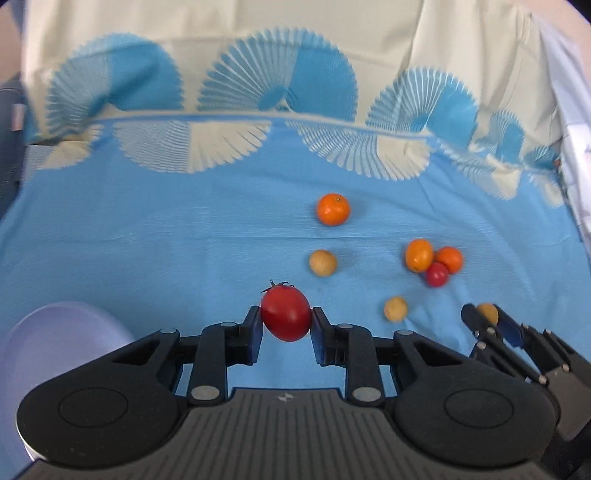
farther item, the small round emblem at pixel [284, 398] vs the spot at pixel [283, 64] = the spot at pixel [283, 64]
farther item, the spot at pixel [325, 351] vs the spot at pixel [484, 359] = the spot at pixel [484, 359]
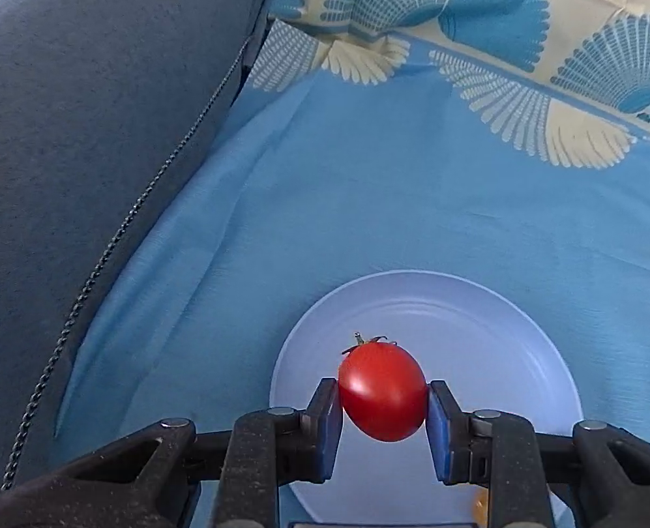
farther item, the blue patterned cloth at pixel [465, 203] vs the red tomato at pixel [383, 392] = the blue patterned cloth
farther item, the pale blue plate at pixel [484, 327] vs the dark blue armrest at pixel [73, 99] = the pale blue plate
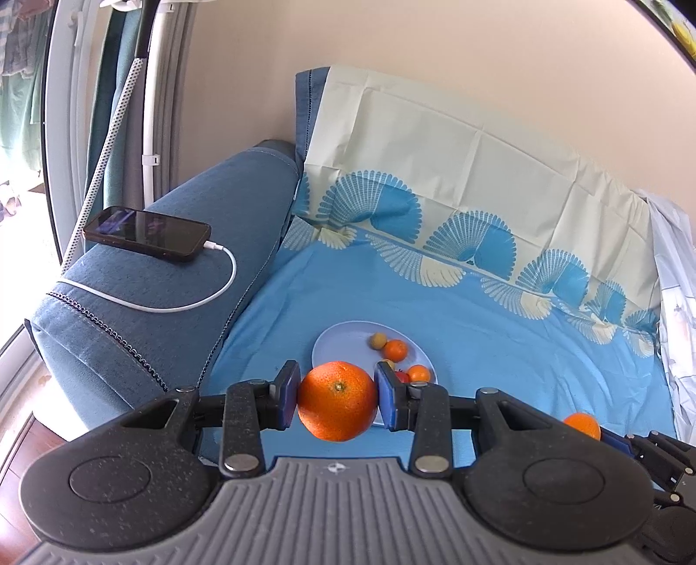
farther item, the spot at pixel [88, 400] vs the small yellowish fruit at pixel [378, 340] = the small yellowish fruit at pixel [378, 340]
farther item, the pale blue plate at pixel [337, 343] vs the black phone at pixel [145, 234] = the pale blue plate
